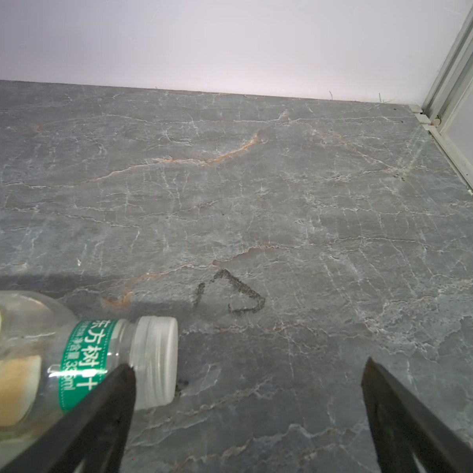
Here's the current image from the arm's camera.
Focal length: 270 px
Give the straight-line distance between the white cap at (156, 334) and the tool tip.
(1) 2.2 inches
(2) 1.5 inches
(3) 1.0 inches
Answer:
(1)
